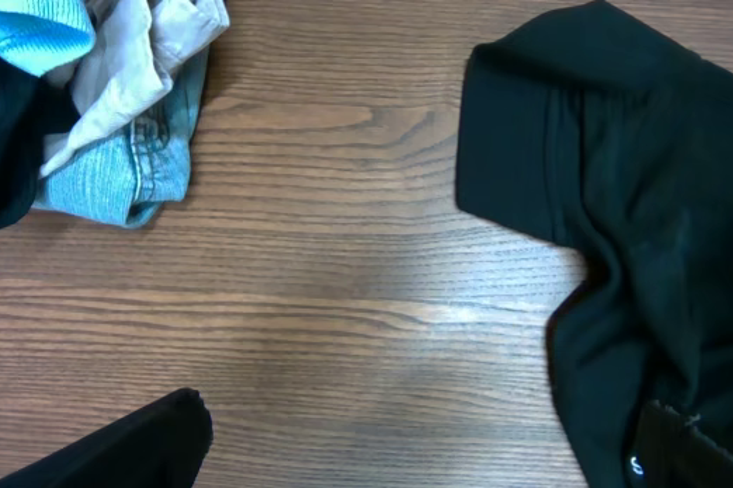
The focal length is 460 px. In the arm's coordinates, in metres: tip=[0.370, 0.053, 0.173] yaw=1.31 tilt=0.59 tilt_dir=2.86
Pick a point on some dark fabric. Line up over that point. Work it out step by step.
Dark fabric: pixel (636, 159)
Spot straight below the gripper: (417, 350)
Error right in the image ≈ 0.137 m
Error up in the image ≈ 0.120 m
Image right, in the arm's axes = (cos(yaw), sin(yaw)) = (cos(1.31), sin(1.31)) = (0.258, 0.966)
Image up, in the arm's axes = (-sin(yaw), cos(yaw)) = (-0.966, 0.258)
Move = error right · image right + error up · image up = 0.137 · (0.258, 0.966) + 0.120 · (-0.966, 0.258) = (-0.081, 0.163) m
Goal = tip + move = (0.370, 0.053) + (-0.081, 0.163) = (0.289, 0.216) m
Length of the move = √((-0.081)² + 0.163²) = 0.182 m
Lined up before the move (within 0.02 m)? 0.182 ≥ 0.02, so no
